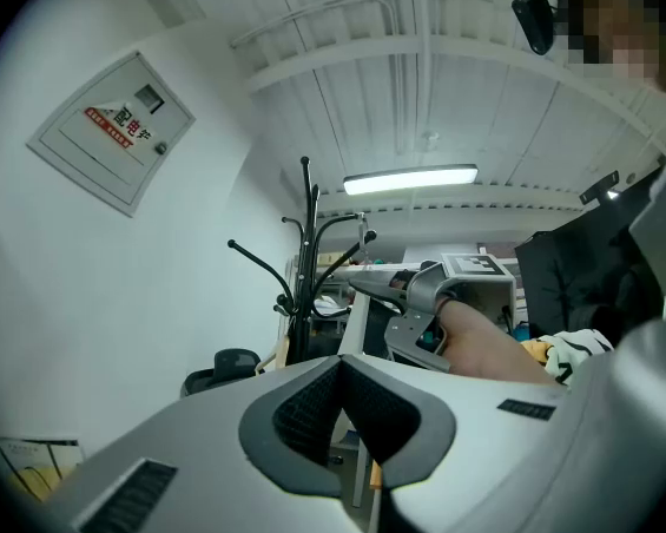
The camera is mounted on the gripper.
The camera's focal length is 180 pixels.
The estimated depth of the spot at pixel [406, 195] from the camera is 2108mm.
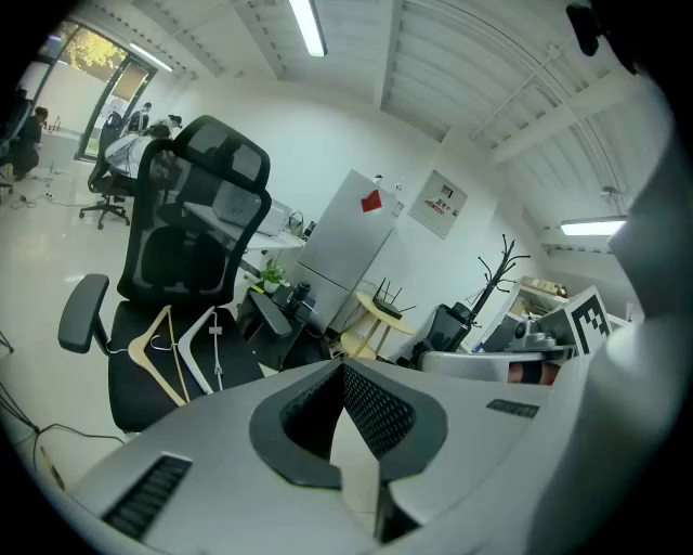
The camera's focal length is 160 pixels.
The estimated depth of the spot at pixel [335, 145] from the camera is 1664mm.
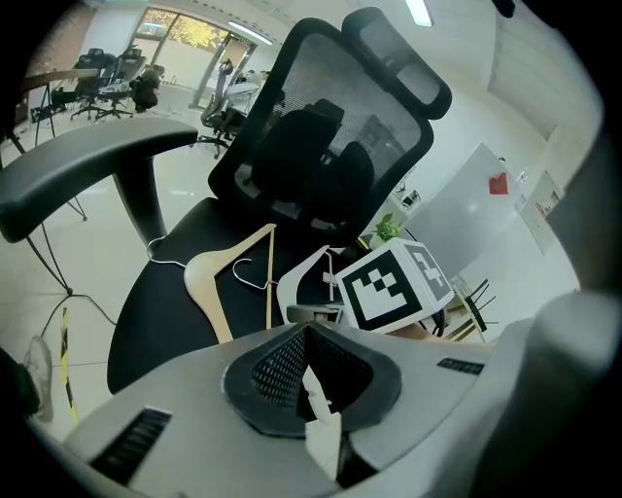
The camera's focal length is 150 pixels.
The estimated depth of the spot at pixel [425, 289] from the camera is 86mm.
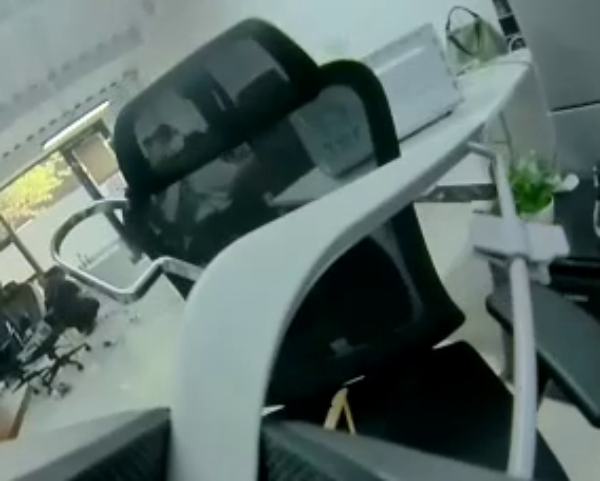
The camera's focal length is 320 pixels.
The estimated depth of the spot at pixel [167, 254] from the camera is 544mm.
